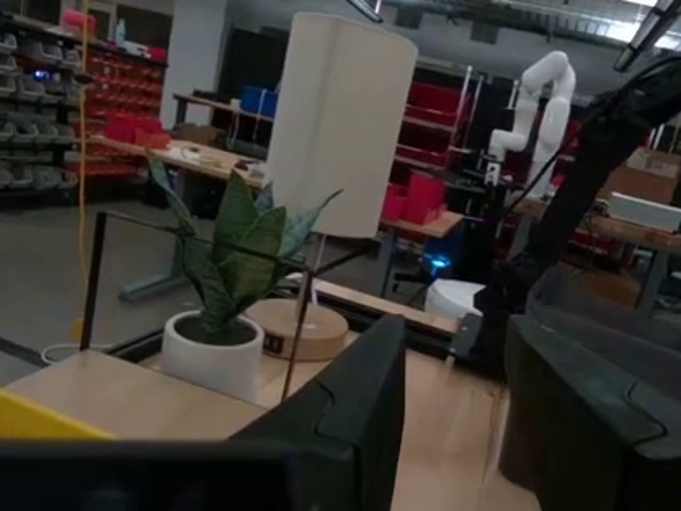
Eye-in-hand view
**Question:** How far from the camera would you say the surface at 151,306 is in metres? A rough figure will do. Leave out the unit.
**Answer:** 3.0

**Question:** Is the surface at 72,183 nearer the camera than the surface at 10,296, or is it the reverse?
**Answer:** surface at 10,296

**Question:** Is the surface at 676,247 more than 4.8 m from where the picture was taken? True or false?
**Answer:** False

**Question:** I'd like to know which is nearer the camera: the surface at 552,25 or the surface at 428,322.
**Answer:** surface at 428,322

**Question:** In this image, is the surface at 637,425 over 0.08 m away from the camera? True or false?
**Answer:** False

